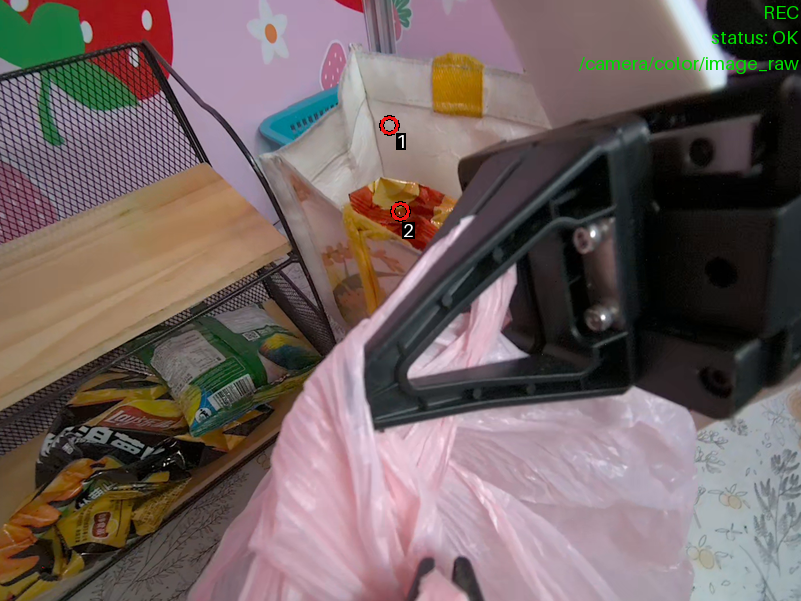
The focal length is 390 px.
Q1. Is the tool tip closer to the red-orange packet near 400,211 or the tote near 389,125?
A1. The red-orange packet.

